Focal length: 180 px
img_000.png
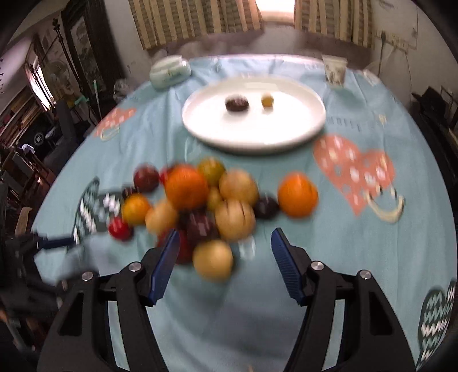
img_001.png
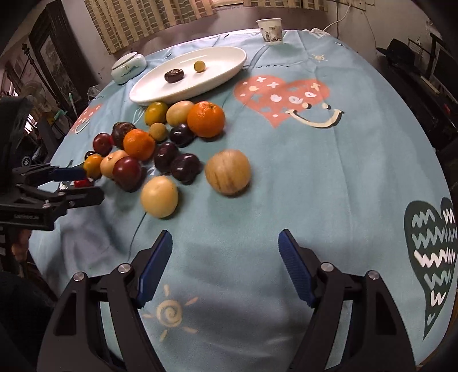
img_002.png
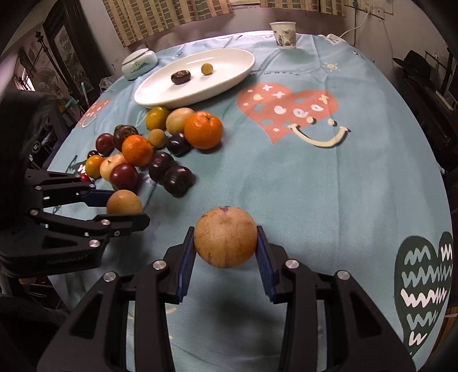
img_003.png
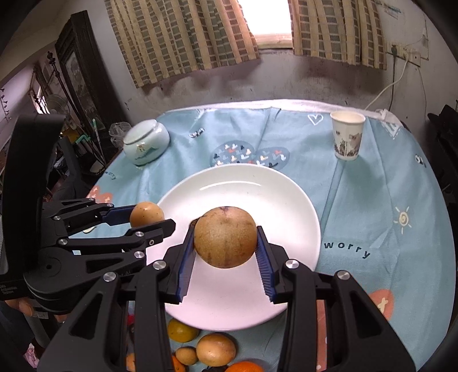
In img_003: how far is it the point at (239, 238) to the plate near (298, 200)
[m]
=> 0.165 m
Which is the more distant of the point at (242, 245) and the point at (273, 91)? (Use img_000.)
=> the point at (273, 91)
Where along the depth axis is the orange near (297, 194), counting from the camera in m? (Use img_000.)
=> 0.164 m
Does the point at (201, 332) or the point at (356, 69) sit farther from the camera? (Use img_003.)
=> the point at (356, 69)
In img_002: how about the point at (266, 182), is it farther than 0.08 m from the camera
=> yes
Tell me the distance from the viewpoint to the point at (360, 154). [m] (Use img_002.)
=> 0.155 m
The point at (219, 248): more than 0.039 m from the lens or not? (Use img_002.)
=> yes
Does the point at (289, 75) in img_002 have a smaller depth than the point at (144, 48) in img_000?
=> yes
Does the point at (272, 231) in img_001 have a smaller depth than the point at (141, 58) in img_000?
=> yes
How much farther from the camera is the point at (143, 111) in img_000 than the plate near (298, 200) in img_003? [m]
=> 0.160 m
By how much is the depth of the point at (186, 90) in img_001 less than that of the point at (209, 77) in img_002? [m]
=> 0.076 m
